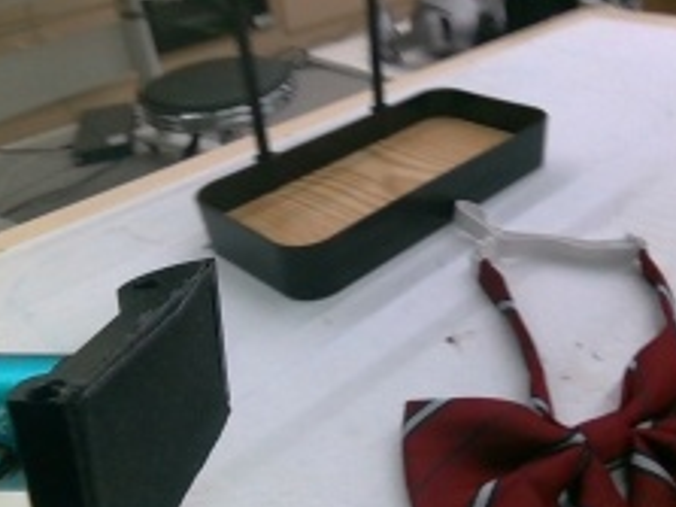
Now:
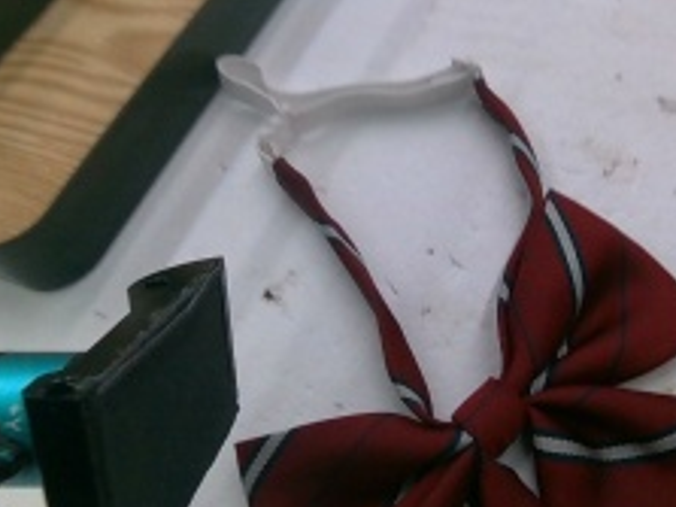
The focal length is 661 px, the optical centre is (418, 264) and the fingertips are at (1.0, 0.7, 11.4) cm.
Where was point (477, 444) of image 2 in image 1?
[587, 444]
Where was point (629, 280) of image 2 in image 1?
out of view
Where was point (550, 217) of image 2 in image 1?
out of view
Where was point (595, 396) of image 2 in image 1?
out of view
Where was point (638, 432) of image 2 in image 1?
out of view
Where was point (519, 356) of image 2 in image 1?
[634, 403]
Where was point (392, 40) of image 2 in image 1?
[583, 224]
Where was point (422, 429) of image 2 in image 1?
[546, 422]
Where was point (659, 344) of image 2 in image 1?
out of view
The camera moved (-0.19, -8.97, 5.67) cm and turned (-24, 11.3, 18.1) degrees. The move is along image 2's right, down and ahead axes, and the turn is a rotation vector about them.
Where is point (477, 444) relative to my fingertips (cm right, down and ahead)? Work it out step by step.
In image 1: (587, 444)
Lens distortion: small
Corrected for the turn = (587, 444) rotated by (24, -11.3, -18.1) degrees = (454, 126)
Shift in y = 126 - 444 = -318 px
Pixels from centre = 126 - 264 = -138 px
Depth = (focal length * move down - pixels from centre * move ahead) / shift = (661 * (-8.97) - (-138) * 5.67) / (-318) = (-5929.17 - (-782.46)) / (-318) = -5146.71 / (-318) = 16.2 cm
Right of the camera = (x - centre x) * depth / focal length = (477 - 418) * 16.2 / 661 = 1.4 cm
Down from the camera = (y - centre y) * depth / focal length = (444 - 264) * 16.2 / 661 = 4.4 cm
Offset = (right, down, depth) - fingertips = (1.4, 4.4, 16.2) - (1.0, 0.7, 11.4) = (0.4, 3.7, 4.8) cm
Would the fingertips close on that exact spot? no
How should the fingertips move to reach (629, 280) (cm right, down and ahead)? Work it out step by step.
In image 1: out of view, so can't triangulate
Depth ~ 18.4 cm
Right of the camera = (x - centre x) * depth / focal length = (629 - 418) * 18.4 / 661 = 5.9 cm
Down from the camera = (y - centre y) * depth / focal length = (280 - 264) * 18.4 / 661 = 0.4 cm
Offset = (right, down, depth) - fingertips = (5.9, 0.4, 18.4) - (1.0, 0.7, 11.4) = (4.9, -0.3, 7.0) cm
Would the fingertips close on that exact spot? no
